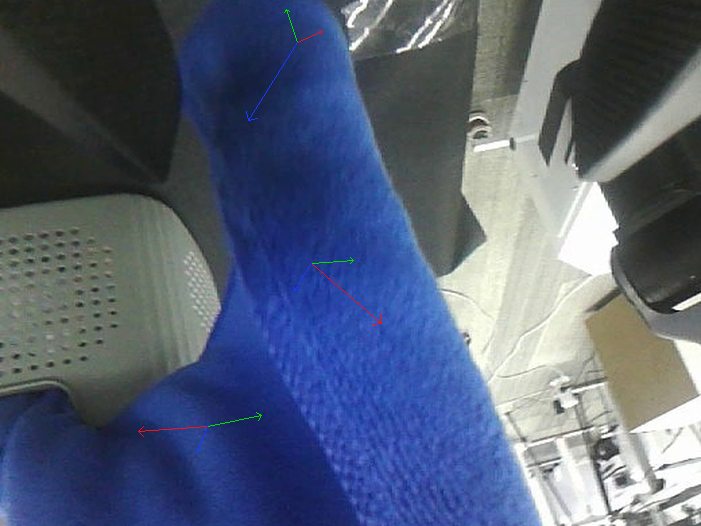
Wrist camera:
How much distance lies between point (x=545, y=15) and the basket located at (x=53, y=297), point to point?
Approx. 1.04 m.
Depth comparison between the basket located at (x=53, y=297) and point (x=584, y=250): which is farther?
Point (x=584, y=250).
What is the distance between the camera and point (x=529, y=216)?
Approx. 2.06 m.
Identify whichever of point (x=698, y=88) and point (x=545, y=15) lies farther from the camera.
Point (x=545, y=15).
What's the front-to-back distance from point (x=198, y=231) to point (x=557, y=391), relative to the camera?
Approx. 3.03 m.
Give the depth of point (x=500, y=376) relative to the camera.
Approx. 3.06 m.
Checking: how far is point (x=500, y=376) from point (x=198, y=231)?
Approx. 2.76 m.
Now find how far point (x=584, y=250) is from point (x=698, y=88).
Approx. 1.27 m.
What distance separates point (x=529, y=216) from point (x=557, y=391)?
Approx. 1.74 m.
